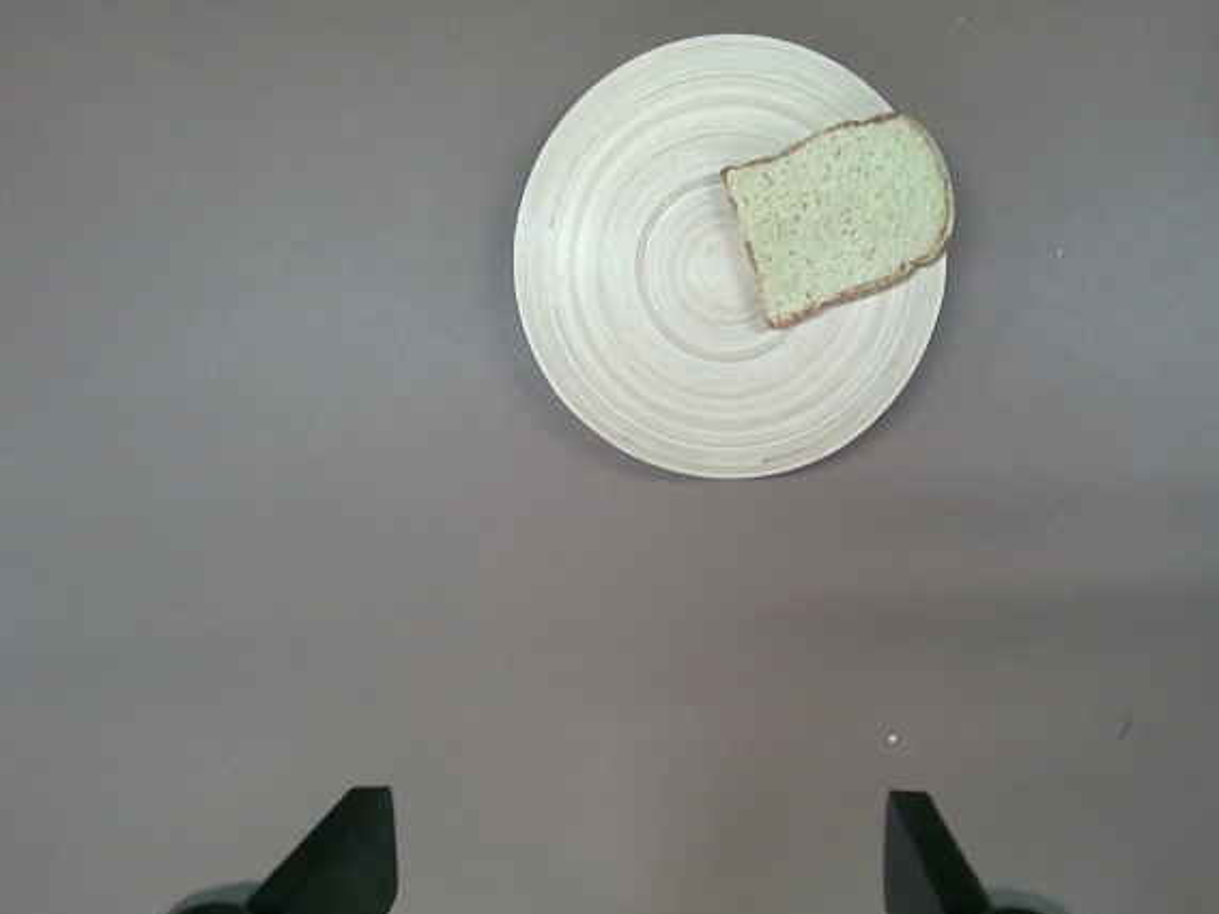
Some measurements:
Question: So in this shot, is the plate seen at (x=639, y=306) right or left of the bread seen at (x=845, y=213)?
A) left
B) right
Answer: A

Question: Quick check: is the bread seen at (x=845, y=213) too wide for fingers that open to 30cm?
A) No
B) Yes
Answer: A

